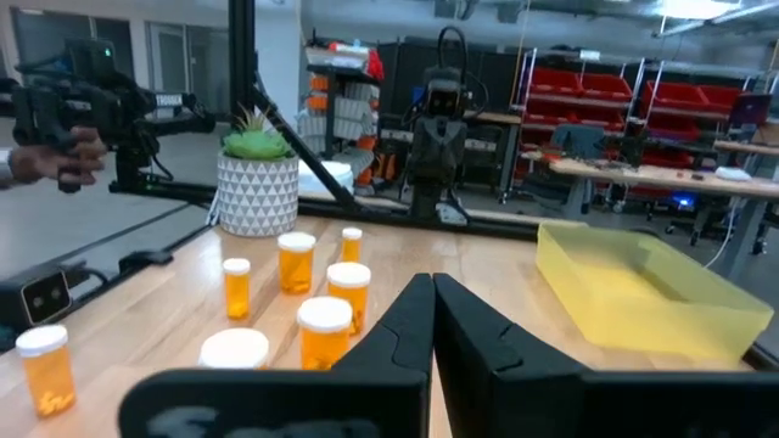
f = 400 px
If a zoomed-in crop is centered on the round white cap at [234, 351] and I want it on the small bottle at [41, 342] instead, which way do I slide the crop, left or right? Format: JSON
Answer: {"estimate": "left"}
Swinging the camera to the right, is the small bottle at [41, 342] lost from view earlier or later than the middle of the current shot? Format: JSON
Answer: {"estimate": "earlier"}
Would telling the robot to swing its gripper leftward in the camera frame send it away from it or toward it, with respect to the round white cap at [234, 351]? Format: JSON
Answer: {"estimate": "toward it"}
